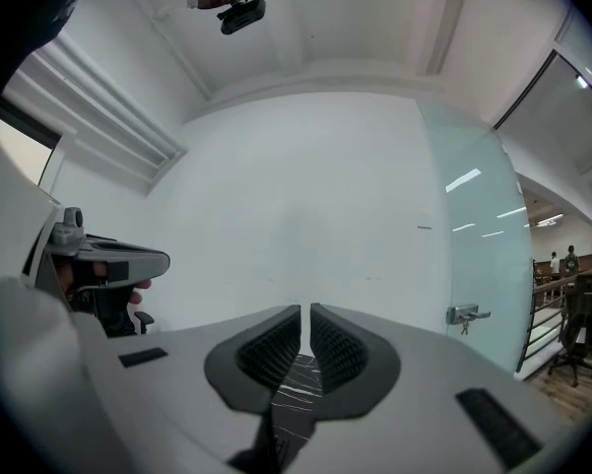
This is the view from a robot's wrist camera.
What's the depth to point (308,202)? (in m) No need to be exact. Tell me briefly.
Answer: Around 0.77 meters.
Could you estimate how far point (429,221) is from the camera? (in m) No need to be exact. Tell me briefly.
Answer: 0.61 meters from the camera.
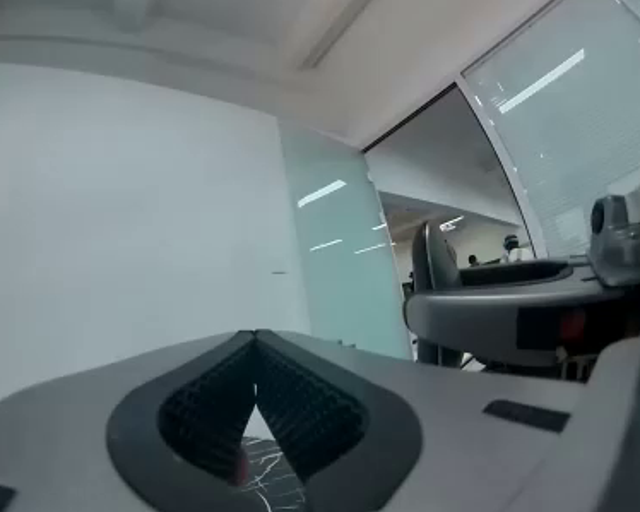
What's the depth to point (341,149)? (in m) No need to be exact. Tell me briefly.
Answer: Around 1.75 meters.
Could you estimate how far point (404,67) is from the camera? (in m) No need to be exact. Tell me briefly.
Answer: 1.85 meters from the camera.
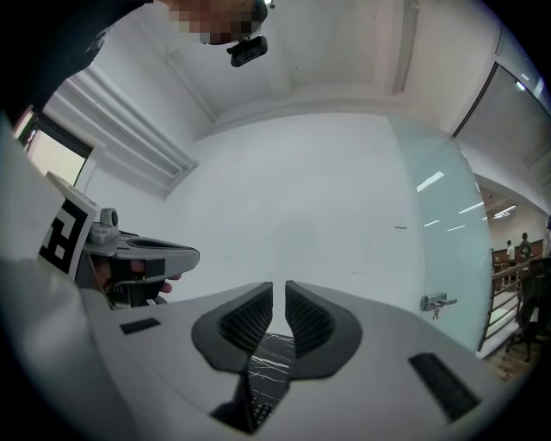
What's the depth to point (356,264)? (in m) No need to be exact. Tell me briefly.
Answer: Around 0.61 meters.
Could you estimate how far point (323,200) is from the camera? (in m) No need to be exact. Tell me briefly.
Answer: 0.76 meters from the camera.
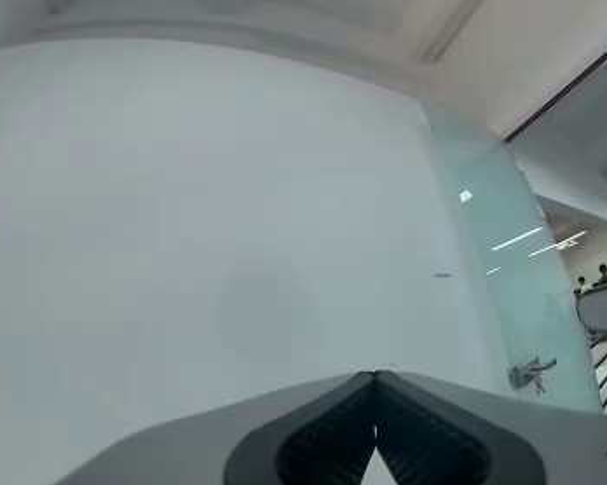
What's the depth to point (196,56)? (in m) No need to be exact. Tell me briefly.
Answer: Around 0.97 meters.
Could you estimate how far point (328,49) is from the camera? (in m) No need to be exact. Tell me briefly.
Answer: 1.50 meters from the camera.
